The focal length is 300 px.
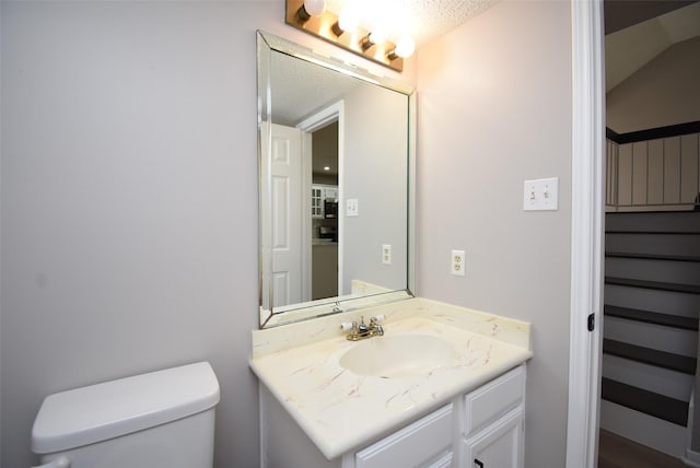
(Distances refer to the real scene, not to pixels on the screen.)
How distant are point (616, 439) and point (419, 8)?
253cm

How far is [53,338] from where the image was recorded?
0.81 meters

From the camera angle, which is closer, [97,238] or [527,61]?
[97,238]

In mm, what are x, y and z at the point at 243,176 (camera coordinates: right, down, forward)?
(-381, -205, 1081)

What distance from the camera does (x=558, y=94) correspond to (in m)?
1.09

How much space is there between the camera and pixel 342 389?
0.88 metres

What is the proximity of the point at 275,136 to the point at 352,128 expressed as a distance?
1.43 feet

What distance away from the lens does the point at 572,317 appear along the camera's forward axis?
3.49 ft

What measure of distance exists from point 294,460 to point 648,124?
17.6 feet

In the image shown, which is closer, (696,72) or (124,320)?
(124,320)

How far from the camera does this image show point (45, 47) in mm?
788

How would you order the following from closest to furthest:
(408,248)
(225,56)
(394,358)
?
(225,56)
(394,358)
(408,248)

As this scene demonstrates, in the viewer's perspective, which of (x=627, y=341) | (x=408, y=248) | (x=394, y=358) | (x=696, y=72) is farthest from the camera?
(x=696, y=72)

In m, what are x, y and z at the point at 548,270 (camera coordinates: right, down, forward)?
(0.74, 0.14, 1.13)

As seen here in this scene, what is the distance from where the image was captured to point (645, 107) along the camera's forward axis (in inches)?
153

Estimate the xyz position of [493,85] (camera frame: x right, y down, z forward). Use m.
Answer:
(0.60, -0.62, 1.26)

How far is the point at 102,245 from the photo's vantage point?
859 mm

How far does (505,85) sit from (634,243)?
2258 mm

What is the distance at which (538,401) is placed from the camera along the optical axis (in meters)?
1.16

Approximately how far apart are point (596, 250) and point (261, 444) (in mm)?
1376

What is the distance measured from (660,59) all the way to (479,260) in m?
4.79

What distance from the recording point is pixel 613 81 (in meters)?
3.91

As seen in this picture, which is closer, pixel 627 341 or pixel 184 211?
pixel 184 211
